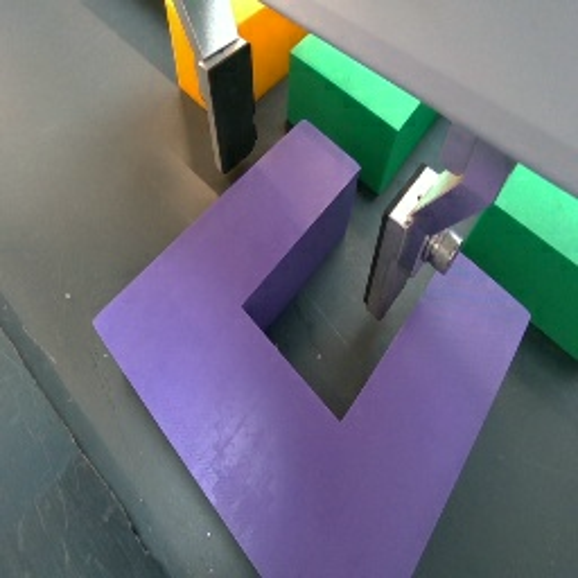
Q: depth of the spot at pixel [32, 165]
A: 17.0 centimetres
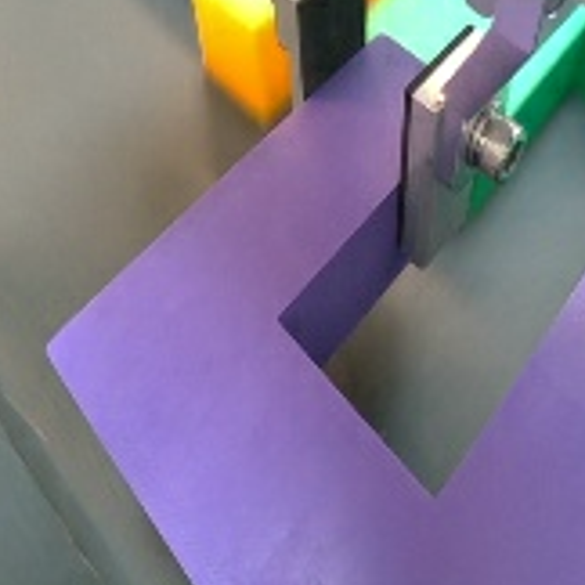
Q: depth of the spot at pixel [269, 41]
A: 20.4 centimetres
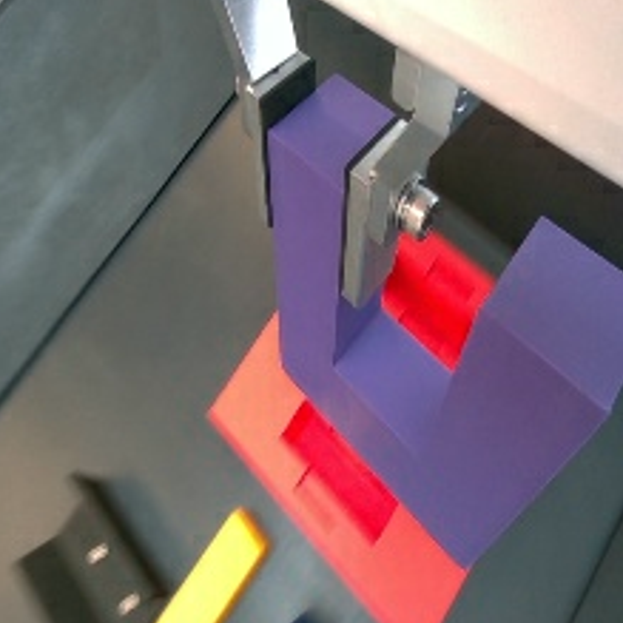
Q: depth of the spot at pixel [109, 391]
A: 47.9 centimetres
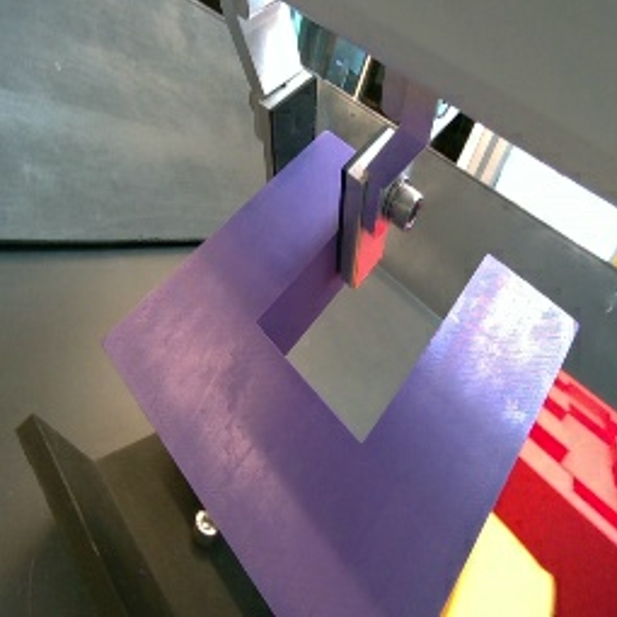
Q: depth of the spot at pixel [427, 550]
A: 8.3 centimetres
